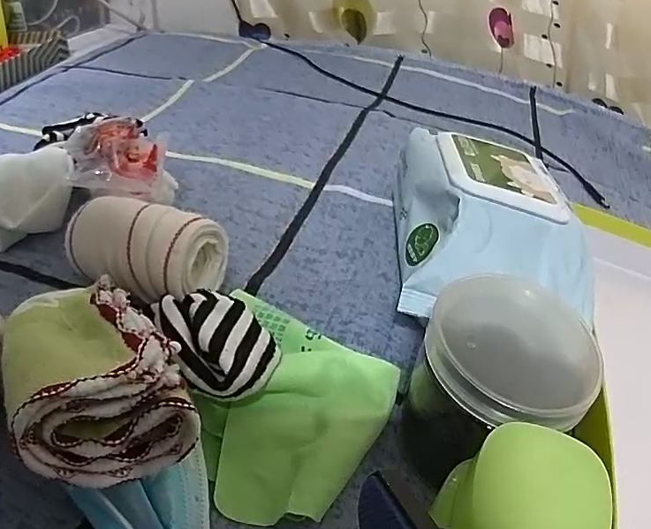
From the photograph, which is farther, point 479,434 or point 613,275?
point 613,275

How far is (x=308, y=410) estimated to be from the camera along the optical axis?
20.7cm

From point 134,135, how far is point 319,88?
0.282m

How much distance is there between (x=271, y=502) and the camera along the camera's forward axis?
181 mm

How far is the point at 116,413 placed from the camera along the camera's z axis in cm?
13.5

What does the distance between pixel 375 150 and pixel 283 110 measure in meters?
0.099

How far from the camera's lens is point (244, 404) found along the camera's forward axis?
0.204m

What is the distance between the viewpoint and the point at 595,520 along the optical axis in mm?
130

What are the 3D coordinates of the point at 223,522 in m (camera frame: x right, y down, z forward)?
(-0.032, 0.090, 0.173)

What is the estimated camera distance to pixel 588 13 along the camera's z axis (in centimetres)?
56.3

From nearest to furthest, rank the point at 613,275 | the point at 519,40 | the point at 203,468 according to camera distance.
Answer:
the point at 203,468, the point at 613,275, the point at 519,40

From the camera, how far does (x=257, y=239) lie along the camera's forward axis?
1.023ft

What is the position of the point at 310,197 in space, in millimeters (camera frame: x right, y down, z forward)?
(-9, -44, 357)

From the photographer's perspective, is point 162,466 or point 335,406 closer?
point 162,466

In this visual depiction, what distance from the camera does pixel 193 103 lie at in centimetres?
46.9

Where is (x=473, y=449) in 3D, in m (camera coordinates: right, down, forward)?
(0.054, 0.061, 0.177)

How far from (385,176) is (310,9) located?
38.9cm

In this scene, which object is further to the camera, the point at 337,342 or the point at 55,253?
the point at 55,253

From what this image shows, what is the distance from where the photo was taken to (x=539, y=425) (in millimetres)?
156

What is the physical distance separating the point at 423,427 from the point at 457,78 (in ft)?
1.678

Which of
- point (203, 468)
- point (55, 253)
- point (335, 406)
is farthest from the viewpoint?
point (55, 253)

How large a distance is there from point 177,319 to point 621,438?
219 millimetres

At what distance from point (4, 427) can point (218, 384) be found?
0.094 metres
